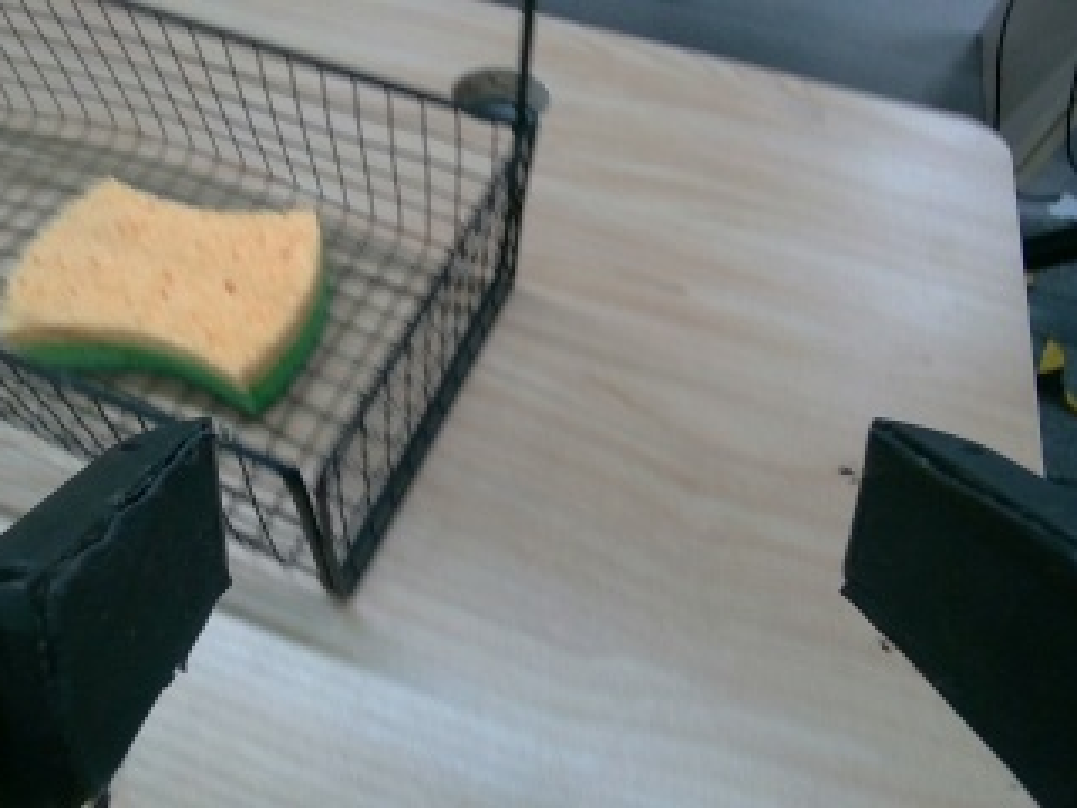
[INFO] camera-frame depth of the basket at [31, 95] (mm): 346
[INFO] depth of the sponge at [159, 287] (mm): 244
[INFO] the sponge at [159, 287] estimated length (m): 0.104
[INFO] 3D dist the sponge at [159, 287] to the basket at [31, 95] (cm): 18.2
